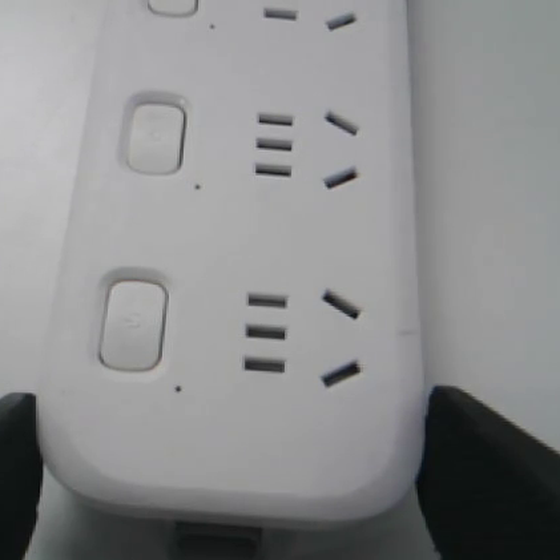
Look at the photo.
### From the hand camera, give the power strip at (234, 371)'s vertical offset from the gripper centerline. (in millimeters) Roughly is fine.
Up: 23 mm

